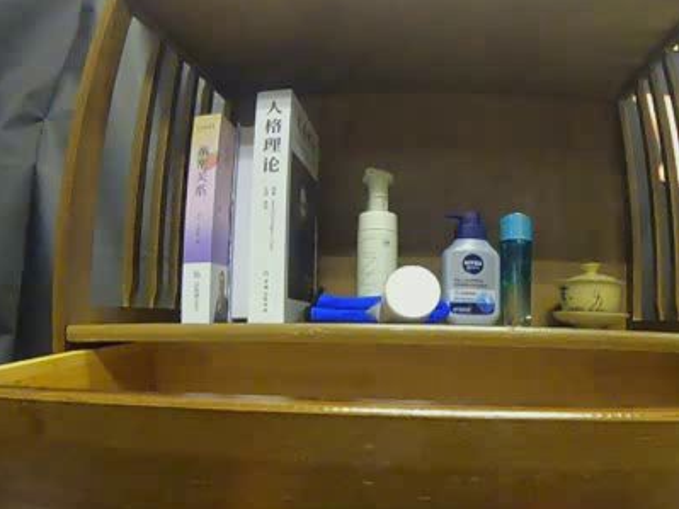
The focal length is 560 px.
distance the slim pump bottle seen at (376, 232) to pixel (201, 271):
7.7 inches
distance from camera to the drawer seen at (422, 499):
4.8 inches
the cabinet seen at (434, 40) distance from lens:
23.6 inches
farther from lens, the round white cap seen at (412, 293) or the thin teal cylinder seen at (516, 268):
the thin teal cylinder
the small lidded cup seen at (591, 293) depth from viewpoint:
22.2 inches
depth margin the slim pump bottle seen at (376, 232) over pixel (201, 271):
3.6 inches
